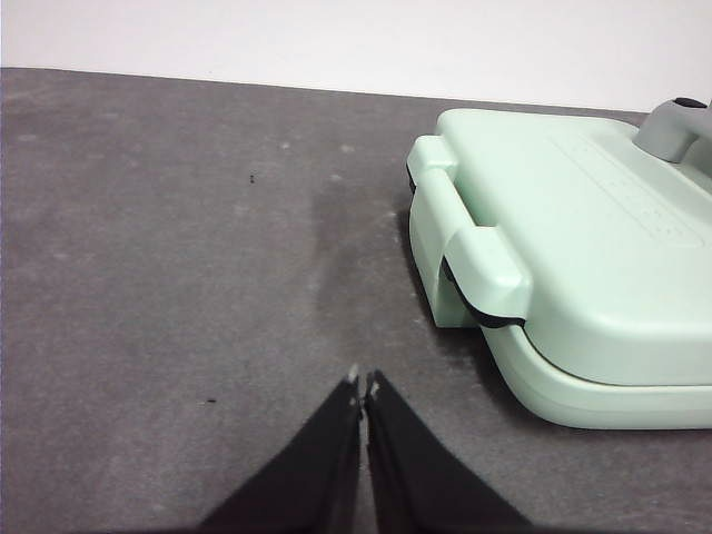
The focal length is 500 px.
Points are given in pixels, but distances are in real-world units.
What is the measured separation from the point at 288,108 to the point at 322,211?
0.247 m

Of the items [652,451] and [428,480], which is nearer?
[428,480]

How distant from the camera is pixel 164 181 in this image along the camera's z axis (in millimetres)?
427

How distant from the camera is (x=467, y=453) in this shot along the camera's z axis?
24.3 cm

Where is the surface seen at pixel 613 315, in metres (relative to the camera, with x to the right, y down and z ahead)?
(0.100, 0.019, 0.203)

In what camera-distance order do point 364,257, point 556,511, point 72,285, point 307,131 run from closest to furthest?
point 556,511, point 72,285, point 364,257, point 307,131

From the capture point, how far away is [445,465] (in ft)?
0.260

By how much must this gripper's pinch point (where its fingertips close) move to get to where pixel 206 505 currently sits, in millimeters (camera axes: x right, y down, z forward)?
(-66, 69, 87)

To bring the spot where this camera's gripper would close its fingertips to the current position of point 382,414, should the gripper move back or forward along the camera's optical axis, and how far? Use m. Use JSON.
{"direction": "back", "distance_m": 0.027}

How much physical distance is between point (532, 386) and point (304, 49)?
1.843 ft

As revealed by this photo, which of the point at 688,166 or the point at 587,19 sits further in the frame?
the point at 587,19

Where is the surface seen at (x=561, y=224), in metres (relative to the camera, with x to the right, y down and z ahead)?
(0.099, -0.022, 0.256)

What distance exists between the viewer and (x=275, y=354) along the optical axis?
0.282 metres

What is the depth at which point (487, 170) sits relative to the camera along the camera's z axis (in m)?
0.304

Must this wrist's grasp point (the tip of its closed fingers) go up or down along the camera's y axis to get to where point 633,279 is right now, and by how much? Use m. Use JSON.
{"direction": "up", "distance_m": 0.024}

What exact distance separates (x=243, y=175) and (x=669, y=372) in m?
0.362

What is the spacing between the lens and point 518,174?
30.2 cm

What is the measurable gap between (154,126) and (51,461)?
0.388 metres

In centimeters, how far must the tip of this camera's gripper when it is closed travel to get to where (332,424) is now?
3.1

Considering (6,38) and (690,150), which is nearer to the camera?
(690,150)

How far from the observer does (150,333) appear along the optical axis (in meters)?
0.285

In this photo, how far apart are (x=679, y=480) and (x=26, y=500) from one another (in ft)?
0.953

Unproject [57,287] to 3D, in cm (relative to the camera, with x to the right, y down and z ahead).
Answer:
(-18.6, 1.2, 30.7)

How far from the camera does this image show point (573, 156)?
0.330m

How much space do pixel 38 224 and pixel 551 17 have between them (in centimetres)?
64.2

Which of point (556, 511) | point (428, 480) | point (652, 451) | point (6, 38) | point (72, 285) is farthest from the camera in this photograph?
point (6, 38)

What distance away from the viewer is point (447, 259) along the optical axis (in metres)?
0.269
